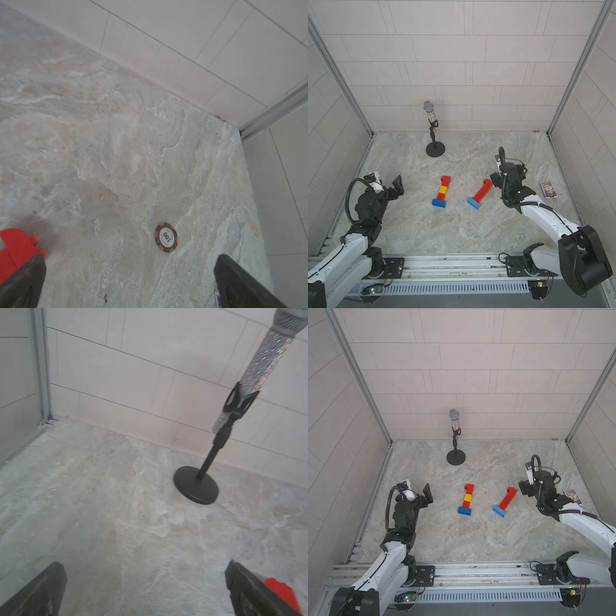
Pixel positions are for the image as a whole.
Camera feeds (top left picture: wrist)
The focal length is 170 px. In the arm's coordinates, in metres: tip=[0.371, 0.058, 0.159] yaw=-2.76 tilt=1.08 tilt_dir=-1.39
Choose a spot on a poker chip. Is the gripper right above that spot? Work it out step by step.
Poker chip: at (165, 237)
Where the gripper would land: (87, 272)
Error right in the picture ≈ 0.114 m
Error up in the picture ≈ 0.046 m
Picture right, in the arm's axes = (cos(yaw), sin(yaw)) = (cos(-2.76), sin(-2.76)) = (-0.928, -0.372)
Picture up, in the arm's axes = (-sin(yaw), cos(yaw)) = (0.372, -0.928)
Move = error right × picture right + error up × picture up = 0.114 × (-0.928, -0.372) + 0.046 × (0.372, -0.928) = (-0.089, -0.085) m
New position = tip + move = (0.371, 0.058) + (-0.089, -0.085) = (0.282, -0.027) m
Distance to move = √((-0.089)² + (-0.085)²) = 0.123 m
Lined up (within 0.02 m)? 0.123 ≥ 0.02, so no
